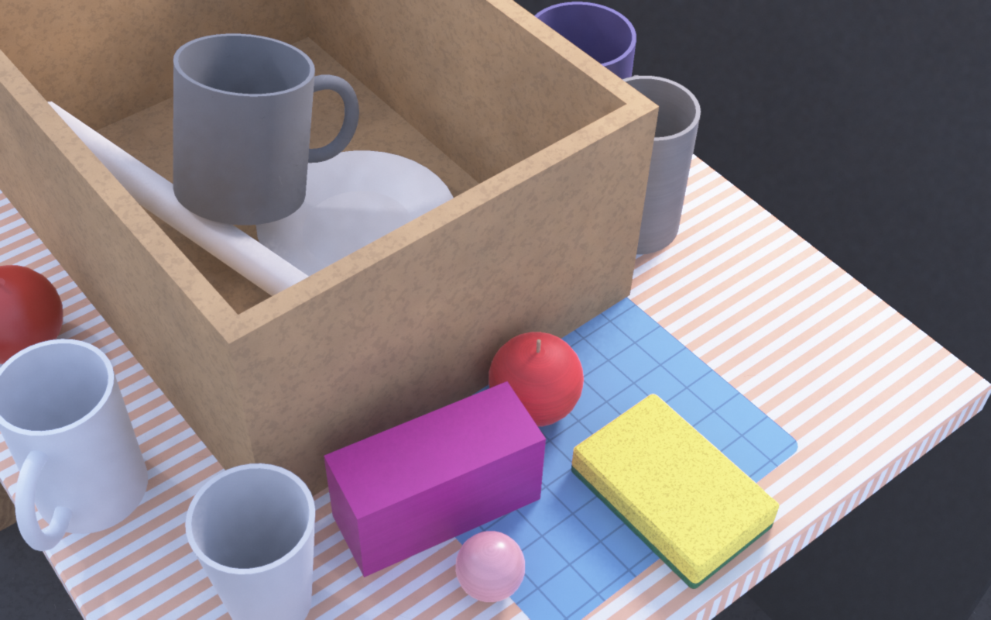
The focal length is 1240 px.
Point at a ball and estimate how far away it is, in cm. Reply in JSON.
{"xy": [490, 566], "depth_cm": 68.6}
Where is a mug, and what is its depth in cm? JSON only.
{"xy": [74, 457], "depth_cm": 68.3}
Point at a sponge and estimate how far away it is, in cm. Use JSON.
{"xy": [673, 490], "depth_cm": 73.8}
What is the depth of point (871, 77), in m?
1.123
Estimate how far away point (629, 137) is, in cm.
74.5
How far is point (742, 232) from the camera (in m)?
0.917
